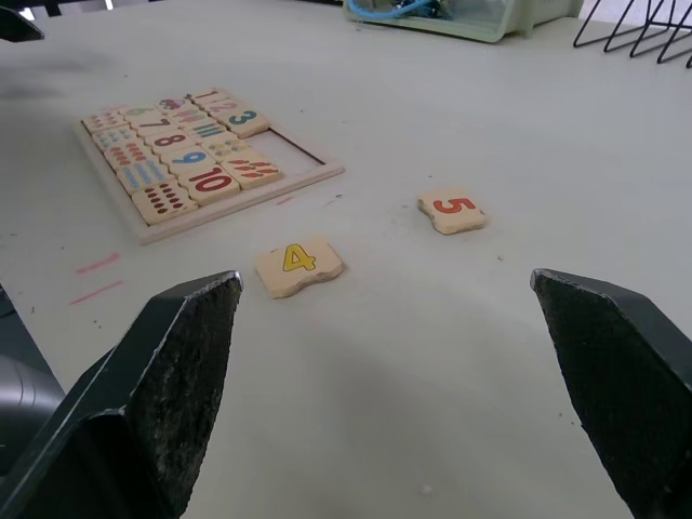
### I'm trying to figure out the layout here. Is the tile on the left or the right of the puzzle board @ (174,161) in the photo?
right

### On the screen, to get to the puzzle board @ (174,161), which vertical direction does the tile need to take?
up

